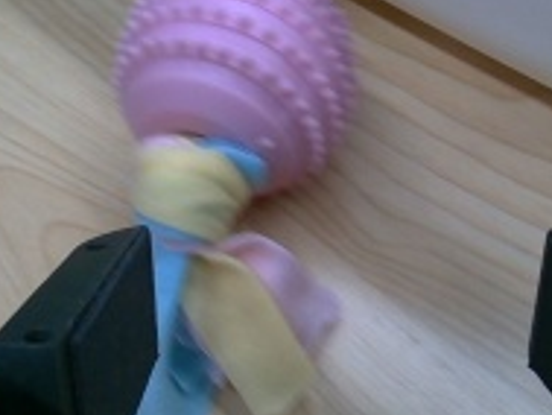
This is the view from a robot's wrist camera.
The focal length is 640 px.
Roughly how far is the pink studded ball toy at (x=240, y=68) from pixel (x=4, y=226) in the actual scene, in millimeters? Leave out the unit.
86
Check the photo: how much farther is pixel (x=62, y=1) than the pink studded ball toy at (x=240, y=68), in millimeters? Leave out the unit.
93
Depth estimate for pixel (x=156, y=232), please. In millimeters, please. Leave out the unit.
126
